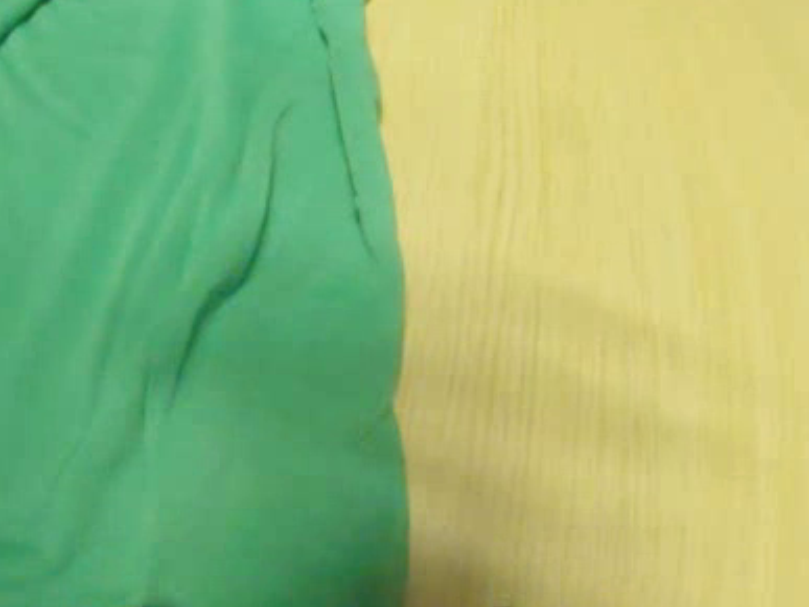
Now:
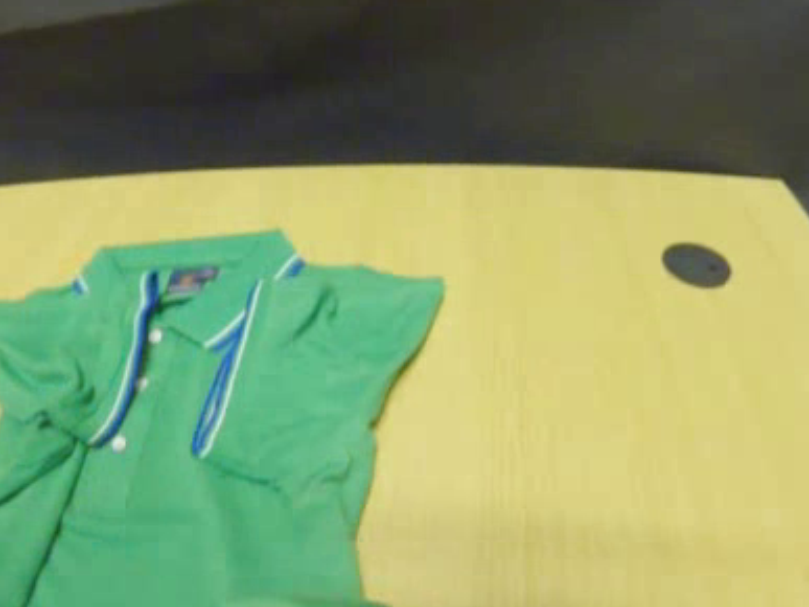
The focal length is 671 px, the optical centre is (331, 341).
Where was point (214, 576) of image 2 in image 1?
[210, 17]
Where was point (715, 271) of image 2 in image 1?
out of view
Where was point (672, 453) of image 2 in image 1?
[680, 32]
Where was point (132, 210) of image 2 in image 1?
out of view
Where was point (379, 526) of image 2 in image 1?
[390, 7]
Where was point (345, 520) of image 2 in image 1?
out of view
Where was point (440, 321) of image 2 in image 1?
out of view
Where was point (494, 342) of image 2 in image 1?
out of view
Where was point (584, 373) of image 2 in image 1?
out of view
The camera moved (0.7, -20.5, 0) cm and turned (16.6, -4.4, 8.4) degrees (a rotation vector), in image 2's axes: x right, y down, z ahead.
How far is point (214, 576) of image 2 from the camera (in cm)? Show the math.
In image 1: (210, 17)
Lens distortion: too large to triangulate
Estimated depth ≈ 30.7 cm
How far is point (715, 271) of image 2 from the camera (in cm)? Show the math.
In image 1: out of view, so can't triangulate
Estimated depth ≈ 44.9 cm
